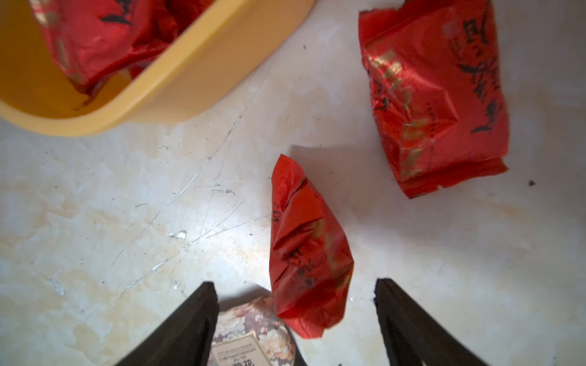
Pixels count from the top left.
Q: Need to align with the red packet at pixel (428, 43): what's my horizontal and vertical correction? Give it in m.
A: 0.061 metres to the right, 0.098 metres up
Q: In this picture, how far from the camera is the red packet at pixel (428, 43)? Give it in m.
A: roughly 0.094 metres
